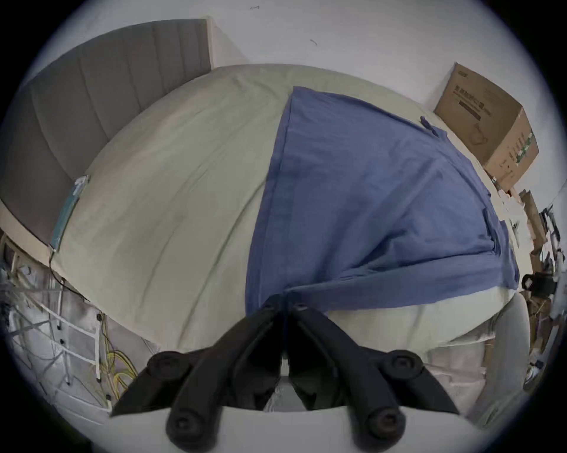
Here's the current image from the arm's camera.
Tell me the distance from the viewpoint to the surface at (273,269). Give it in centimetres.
13.5 cm
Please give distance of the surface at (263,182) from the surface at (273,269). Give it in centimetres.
9.3 cm
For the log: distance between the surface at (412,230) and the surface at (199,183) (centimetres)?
25.3 cm
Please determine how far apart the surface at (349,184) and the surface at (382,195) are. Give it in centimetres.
4.5 cm
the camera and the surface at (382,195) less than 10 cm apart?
no
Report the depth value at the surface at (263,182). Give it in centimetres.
17.6 cm
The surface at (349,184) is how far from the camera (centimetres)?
18.2 cm
